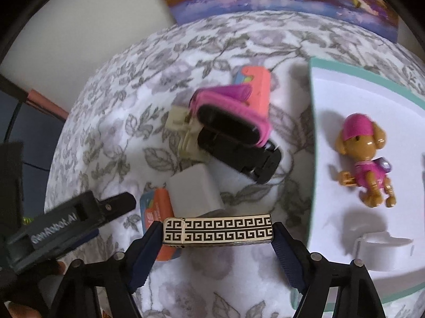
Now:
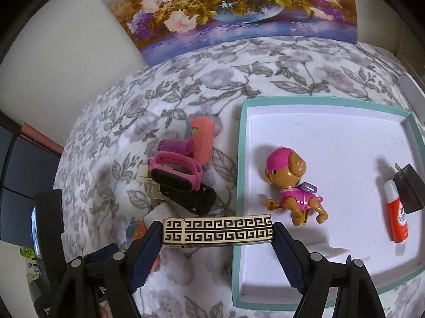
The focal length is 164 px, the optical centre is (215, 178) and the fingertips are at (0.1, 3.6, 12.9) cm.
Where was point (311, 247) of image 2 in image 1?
[373, 235]
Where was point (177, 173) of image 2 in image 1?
[242, 114]
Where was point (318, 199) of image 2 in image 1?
[388, 179]
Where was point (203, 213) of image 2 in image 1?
[263, 180]
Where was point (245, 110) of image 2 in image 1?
[311, 69]
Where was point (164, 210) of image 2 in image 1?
[201, 172]
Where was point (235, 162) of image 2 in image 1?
[297, 123]
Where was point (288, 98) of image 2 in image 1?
[353, 68]
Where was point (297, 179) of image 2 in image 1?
[374, 152]
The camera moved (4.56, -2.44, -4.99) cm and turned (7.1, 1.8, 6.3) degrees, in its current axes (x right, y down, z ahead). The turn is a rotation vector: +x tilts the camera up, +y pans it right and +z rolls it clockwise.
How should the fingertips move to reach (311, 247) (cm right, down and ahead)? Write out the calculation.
In image 1: (373, 235)
Lens distortion: too large to triangulate
Depth by eye ≈ 13.1 cm
Right of the camera ≈ 9.5 cm
Down from the camera ≈ 6.8 cm
Offset = (right, down, depth) − fingertips = (9.5, 6.8, 13.1) − (0.1, 3.6, 12.9) = (9.4, 3.2, 0.2) cm
Would the fingertips close on that exact spot? no
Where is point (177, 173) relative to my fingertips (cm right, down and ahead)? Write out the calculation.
In image 1: (242, 114)
Lens distortion: small
Without the rotation = (242, 114) rotated by (-7.1, -1.8, -6.3) degrees = (230, 134)
Parallax in x = 230 − 177 = 53 px
Pixels from centre = 230 − 215 = 15 px
Depth = (focal length × move right − pixels from centre × move ahead) / parallax = (164 × 4.56 − 15 × (-4.99)) / 53 = (747.84 − (-74.85)) / 53 = 822.69 / 53 = 15.5 cm
Right of the camera = (x − centre x) × depth / focal length = (177 − 215) × 15.5 / 164 = -3.6 cm
Down from the camera = (y − centre y) × depth / focal length = (173 − 178) × 15.5 / 164 = -0.5 cm
Offset = (right, down, depth) − fingertips = (-3.6, -0.5, 15.5) − (0.1, 3.6, 12.9) = (-3.7, -4.1, 2.6) cm
Would the fingertips close on that exact spot? no
